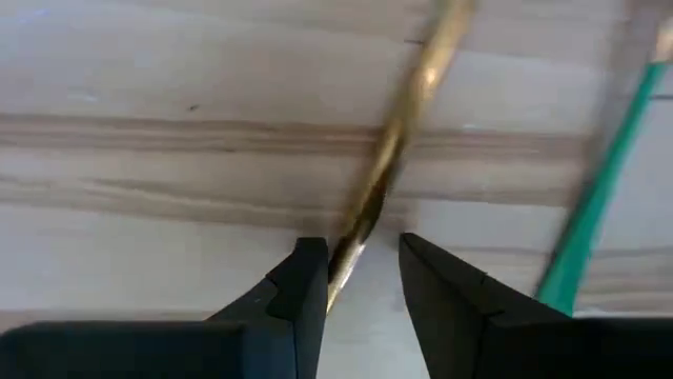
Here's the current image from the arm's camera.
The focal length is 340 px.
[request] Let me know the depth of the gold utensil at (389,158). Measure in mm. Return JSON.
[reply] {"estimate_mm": 96}
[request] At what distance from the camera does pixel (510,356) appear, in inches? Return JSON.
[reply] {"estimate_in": 2.0}
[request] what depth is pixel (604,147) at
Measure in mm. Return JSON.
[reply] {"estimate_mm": 105}
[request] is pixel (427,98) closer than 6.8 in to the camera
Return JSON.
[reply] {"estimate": true}
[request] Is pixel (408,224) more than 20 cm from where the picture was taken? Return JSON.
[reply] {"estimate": false}
